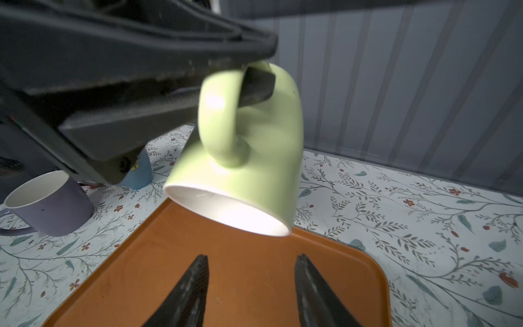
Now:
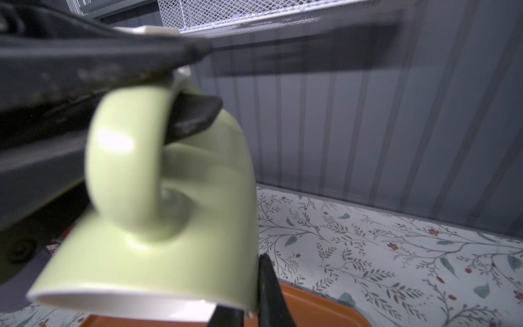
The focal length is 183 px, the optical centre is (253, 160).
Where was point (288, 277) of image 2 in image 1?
[301, 223]
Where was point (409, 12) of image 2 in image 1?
out of view
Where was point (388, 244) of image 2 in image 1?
[404, 201]
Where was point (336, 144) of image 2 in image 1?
[360, 98]
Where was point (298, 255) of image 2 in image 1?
[312, 205]
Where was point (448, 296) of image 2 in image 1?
[460, 248]
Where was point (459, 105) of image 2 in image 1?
[518, 47]
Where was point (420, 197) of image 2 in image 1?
[446, 157]
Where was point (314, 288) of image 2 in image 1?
[325, 234]
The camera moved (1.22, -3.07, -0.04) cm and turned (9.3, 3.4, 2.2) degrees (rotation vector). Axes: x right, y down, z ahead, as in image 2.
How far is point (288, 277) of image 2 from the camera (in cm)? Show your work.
Match in image 1: (301, 223)
Lens distortion: small, but non-square pixels can throw off triangulation
Depth ≈ 30.3 cm
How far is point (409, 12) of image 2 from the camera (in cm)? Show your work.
Match in image 1: out of view, so can't triangulate
Depth ≈ 28.1 cm
